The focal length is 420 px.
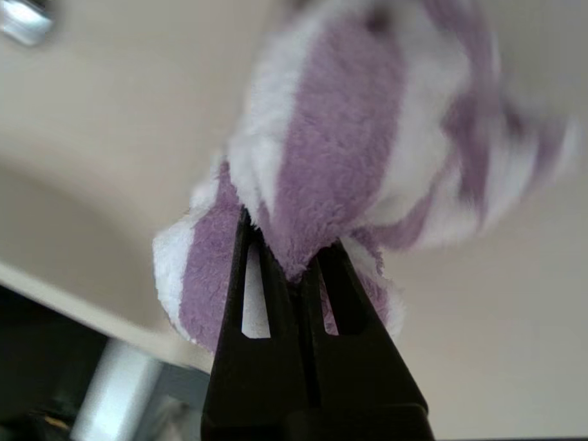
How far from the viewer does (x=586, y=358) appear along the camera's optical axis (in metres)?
0.268

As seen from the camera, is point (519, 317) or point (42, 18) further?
point (42, 18)

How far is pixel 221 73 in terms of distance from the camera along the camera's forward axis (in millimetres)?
339

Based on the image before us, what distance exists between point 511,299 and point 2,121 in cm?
50.7

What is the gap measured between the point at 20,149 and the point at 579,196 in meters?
0.497

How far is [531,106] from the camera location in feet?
0.869

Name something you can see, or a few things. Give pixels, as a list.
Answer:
- towel [328,138]

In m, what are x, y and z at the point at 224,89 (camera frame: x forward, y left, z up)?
(0.339, 0.058, 0.108)

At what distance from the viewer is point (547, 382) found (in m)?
0.274

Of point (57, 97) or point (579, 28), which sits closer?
point (579, 28)

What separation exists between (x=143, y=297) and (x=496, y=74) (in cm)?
28.0

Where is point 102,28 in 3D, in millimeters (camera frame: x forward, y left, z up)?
(385, 186, 186)

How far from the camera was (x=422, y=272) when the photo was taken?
0.285m

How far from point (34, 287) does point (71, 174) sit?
0.529 feet

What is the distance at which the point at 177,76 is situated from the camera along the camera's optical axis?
0.355 metres

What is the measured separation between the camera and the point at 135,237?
0.362 m

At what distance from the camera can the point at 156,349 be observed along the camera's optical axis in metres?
0.262
